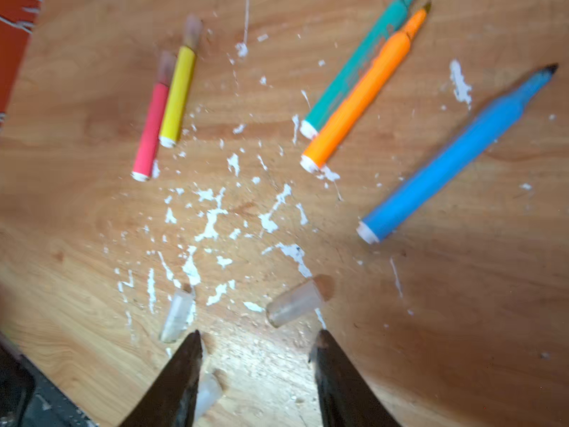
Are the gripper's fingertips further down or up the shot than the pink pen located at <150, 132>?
Down
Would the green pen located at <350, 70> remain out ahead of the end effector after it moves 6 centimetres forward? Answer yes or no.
Yes
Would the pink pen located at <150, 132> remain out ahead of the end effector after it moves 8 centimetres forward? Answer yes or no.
Yes
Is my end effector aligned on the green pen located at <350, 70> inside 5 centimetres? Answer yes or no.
No
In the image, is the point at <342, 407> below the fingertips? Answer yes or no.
Yes
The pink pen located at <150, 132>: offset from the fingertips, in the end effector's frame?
Left by 11.0 centimetres / up by 3.9 centimetres / forward by 19.5 centimetres
